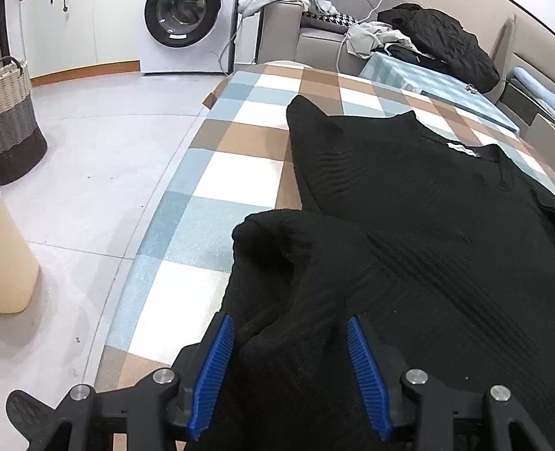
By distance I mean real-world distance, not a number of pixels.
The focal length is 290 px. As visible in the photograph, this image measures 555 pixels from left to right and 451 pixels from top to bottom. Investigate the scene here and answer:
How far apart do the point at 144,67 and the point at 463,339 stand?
2.270 meters

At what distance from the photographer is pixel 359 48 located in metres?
1.377

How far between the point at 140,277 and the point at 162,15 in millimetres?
2019

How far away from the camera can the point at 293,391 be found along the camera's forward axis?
4.50 inches

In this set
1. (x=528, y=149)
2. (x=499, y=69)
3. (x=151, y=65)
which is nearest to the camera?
(x=528, y=149)

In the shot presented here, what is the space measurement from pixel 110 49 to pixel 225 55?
924 mm

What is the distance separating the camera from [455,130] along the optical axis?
433 millimetres

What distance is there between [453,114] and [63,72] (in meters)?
2.729

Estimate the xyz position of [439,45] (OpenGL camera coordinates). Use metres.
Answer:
(0.988, 1.151, -1.380)

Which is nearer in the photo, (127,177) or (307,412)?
(307,412)

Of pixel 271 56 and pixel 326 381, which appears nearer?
pixel 326 381

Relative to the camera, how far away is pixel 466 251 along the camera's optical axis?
0.195 metres

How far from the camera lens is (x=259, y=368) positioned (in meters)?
0.119

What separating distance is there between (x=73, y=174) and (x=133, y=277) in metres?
1.180

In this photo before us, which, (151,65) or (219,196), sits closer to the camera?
(219,196)

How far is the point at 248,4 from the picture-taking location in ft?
4.146

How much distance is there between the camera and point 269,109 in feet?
1.192

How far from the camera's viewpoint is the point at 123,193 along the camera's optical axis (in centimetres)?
97.5

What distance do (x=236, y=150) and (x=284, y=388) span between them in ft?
0.755

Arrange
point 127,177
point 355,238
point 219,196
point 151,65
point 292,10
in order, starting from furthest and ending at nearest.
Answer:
point 151,65, point 292,10, point 127,177, point 219,196, point 355,238

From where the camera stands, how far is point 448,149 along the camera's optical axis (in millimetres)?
342

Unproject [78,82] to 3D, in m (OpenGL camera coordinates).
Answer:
(-1.623, 1.192, -1.782)

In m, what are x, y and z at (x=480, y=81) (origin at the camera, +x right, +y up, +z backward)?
(1.258, 0.937, -1.367)
